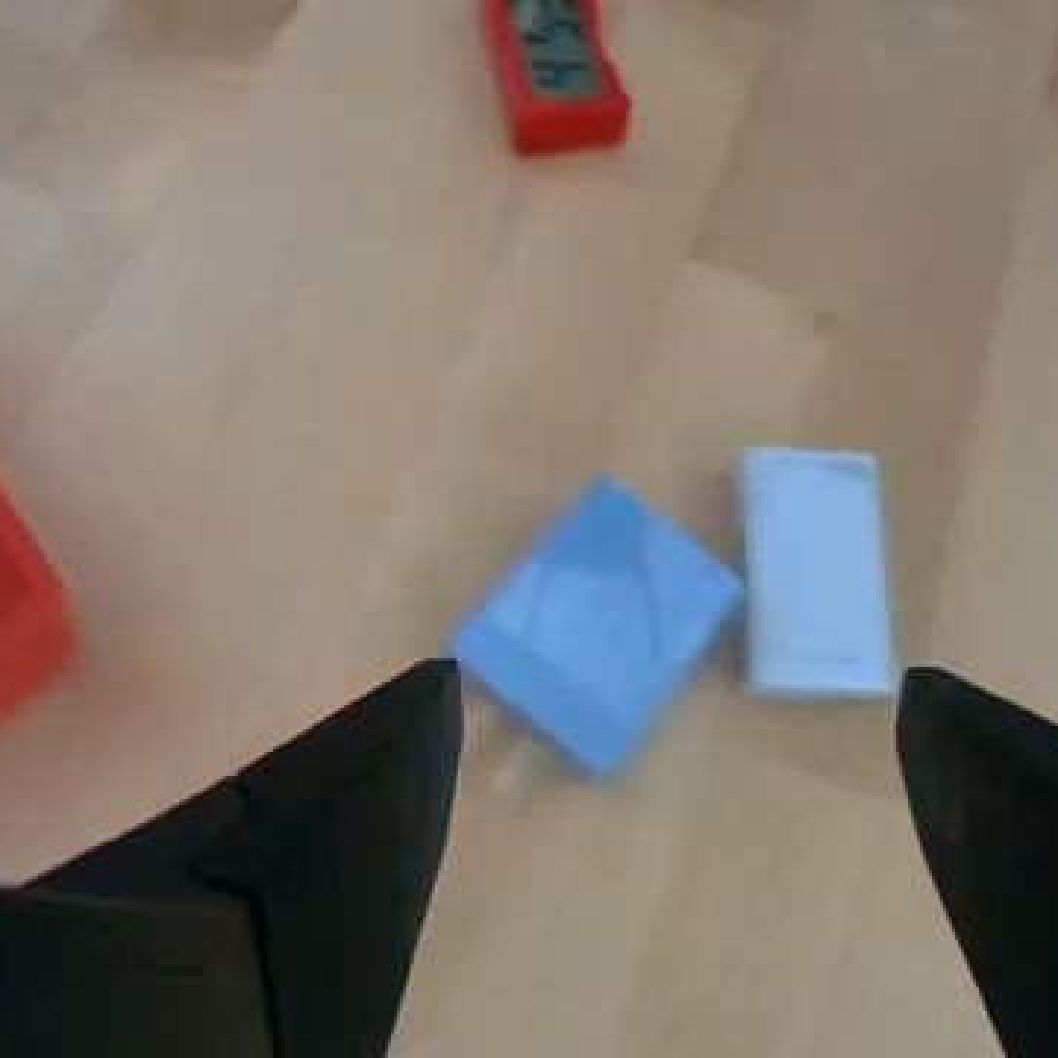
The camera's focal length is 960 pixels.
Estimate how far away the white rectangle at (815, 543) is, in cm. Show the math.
Physical size ≈ 6.4 cm
Edge pixels: (811, 448), (822, 697)
Size in the image = sqrt((822 - 811)^2 + (697 - 448)^2) = 249 px
Depth = focal length * physical size / size in the image = 960 * 6.4 / 249 = 24.7 cm
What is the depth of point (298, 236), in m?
0.27
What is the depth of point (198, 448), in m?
0.24
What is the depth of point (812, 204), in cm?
29.3
